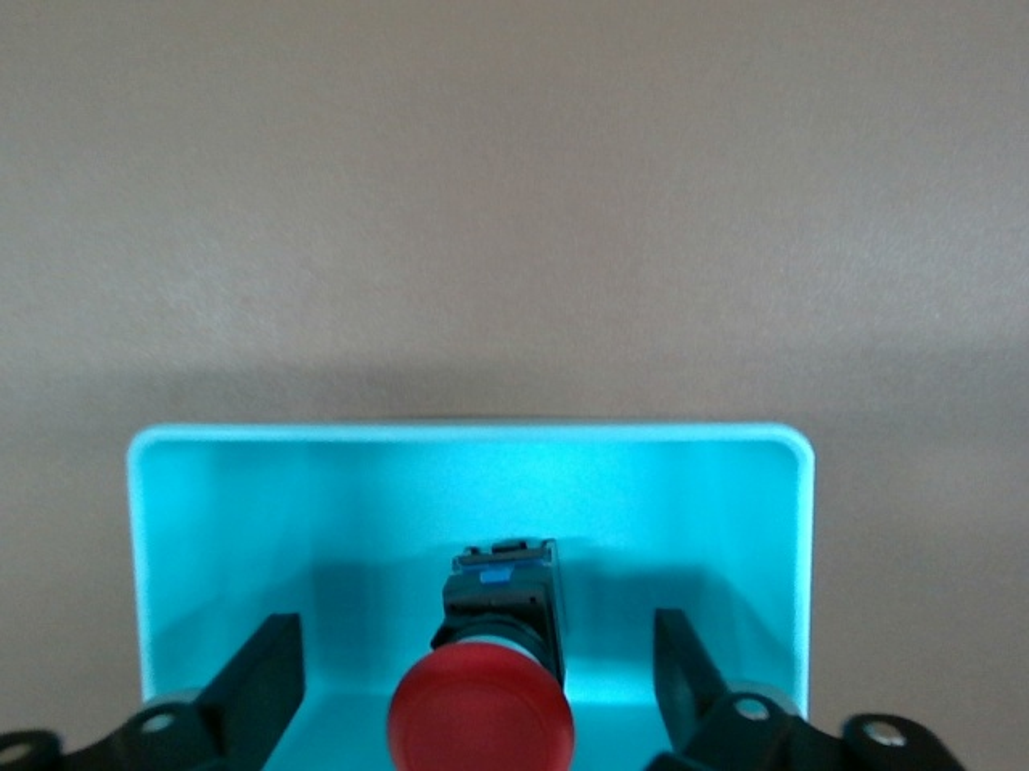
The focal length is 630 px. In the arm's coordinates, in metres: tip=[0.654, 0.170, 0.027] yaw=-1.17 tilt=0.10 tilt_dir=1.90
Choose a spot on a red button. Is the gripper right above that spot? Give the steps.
Red button: pixel (476, 707)
Where the gripper would land: (480, 627)
Offset right in the picture ≈ 0.006 m
Offset up in the picture ≈ 0.005 m (as if seen from straight overhead; perspective puts the point's pixel below the landing spot)
Picture right, in the arm's axes = (cos(yaw), sin(yaw)) = (cos(-1.17), sin(-1.17)) = (0.390, -0.921)
Picture up, in the arm's axes = (-sin(yaw), cos(yaw)) = (0.921, 0.390)
Move = offset right × picture right + offset up × picture up = 0.006 × (0.390, -0.921) + 0.005 × (0.921, 0.390) = (0.007, -0.004) m
Target = tip + move = (0.654, 0.170) + (0.007, -0.004) = (0.661, 0.166) m
Length of the move = √(0.007² + (-0.004)²) = 0.008 m
Lined up (within 0.02 m)? 0.008 < 0.02, so yes
